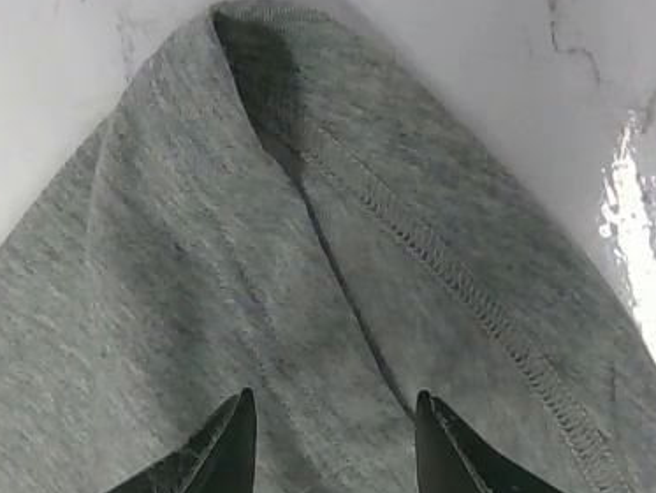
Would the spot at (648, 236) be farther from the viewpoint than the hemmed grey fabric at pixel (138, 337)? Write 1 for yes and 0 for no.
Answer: 0
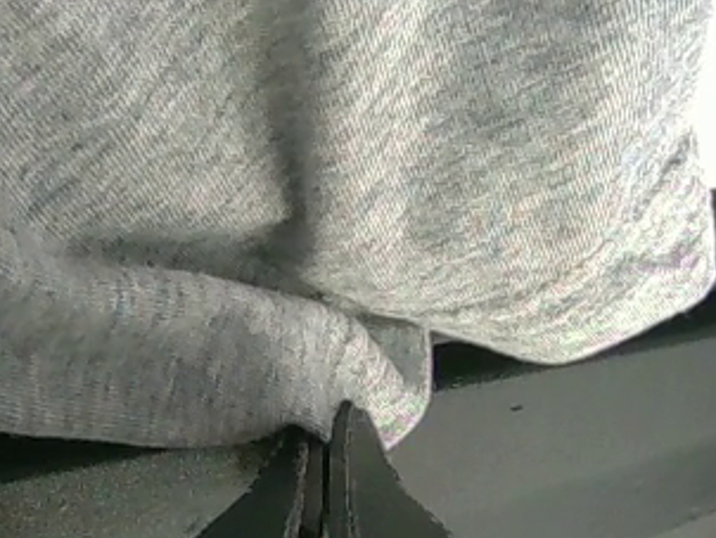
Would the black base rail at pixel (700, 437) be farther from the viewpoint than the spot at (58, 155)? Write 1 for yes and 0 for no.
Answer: 1
